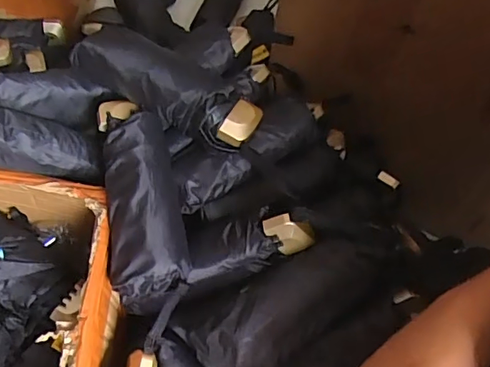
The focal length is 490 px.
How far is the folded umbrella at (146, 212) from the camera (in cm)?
41.3
